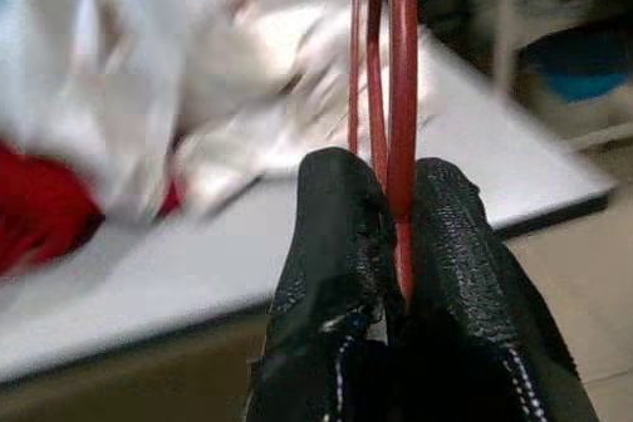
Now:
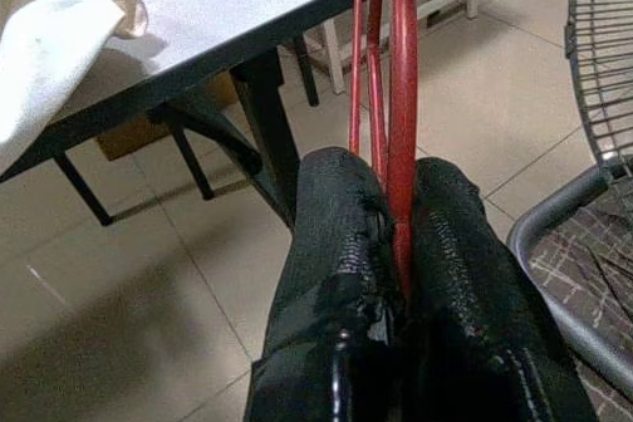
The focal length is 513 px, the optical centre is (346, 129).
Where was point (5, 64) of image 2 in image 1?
hidden
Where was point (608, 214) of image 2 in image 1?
out of view
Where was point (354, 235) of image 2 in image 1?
on the gripper
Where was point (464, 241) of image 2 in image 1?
on the gripper
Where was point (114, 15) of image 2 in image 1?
hidden
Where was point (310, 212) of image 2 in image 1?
on the gripper
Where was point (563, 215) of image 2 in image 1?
out of view
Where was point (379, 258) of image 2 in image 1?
on the gripper
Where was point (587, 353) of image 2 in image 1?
out of view
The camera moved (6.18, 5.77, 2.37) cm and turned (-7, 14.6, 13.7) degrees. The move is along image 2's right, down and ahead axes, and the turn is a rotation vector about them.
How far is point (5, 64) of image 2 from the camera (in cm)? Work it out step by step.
Match in image 1: hidden, so can't triangulate
Depth by eye: about 20.7 cm
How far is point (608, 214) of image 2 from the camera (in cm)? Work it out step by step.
Match in image 1: out of view, so can't triangulate
Depth by eye: about 49.8 cm
